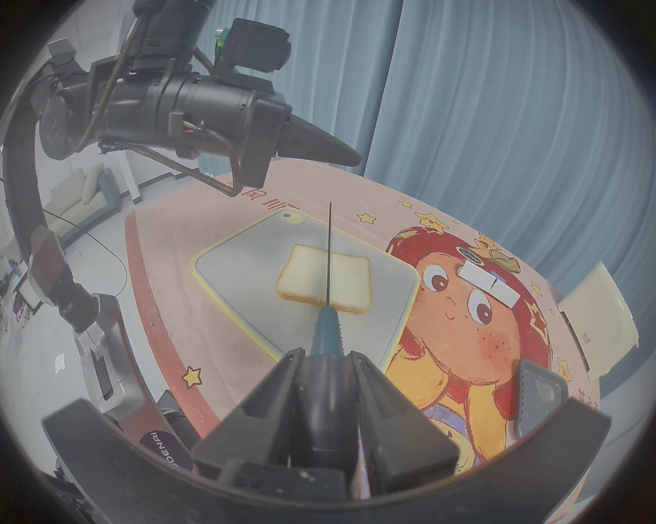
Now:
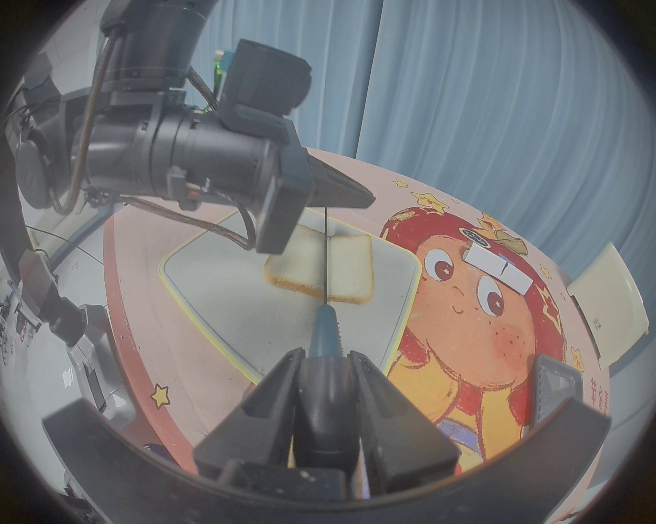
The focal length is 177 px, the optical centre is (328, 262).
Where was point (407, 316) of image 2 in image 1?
[406, 319]
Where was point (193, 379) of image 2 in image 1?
[226, 362]
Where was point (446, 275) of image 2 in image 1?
[441, 287]
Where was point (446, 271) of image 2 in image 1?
[441, 284]
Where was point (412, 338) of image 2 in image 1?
[410, 335]
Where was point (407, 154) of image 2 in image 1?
[413, 173]
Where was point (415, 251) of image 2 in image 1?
[415, 265]
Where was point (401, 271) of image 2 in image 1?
[403, 281]
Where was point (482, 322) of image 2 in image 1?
[471, 328]
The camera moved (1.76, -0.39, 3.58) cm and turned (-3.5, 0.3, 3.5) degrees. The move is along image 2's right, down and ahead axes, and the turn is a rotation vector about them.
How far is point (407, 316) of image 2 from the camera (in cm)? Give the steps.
Match in image 1: (406, 319)
Lens distortion: too large to triangulate
Depth ≈ 14.8 cm
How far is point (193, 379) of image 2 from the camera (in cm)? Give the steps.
Match in image 1: (226, 362)
Lens distortion: too large to triangulate
Depth ≈ 9.8 cm
